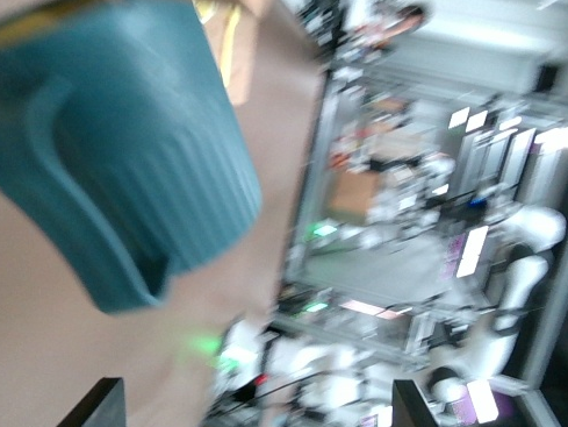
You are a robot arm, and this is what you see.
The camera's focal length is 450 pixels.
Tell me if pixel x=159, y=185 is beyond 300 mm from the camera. Nope
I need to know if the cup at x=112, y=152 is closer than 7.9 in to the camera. Yep
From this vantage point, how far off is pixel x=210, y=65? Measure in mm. The depth is 149 mm.
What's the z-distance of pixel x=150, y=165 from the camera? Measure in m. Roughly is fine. The camera is 0.13 m from pixel x=150, y=165.
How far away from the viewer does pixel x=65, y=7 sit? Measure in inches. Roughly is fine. Roughly 5 in.
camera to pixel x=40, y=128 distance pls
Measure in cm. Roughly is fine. It's about 11 cm away.
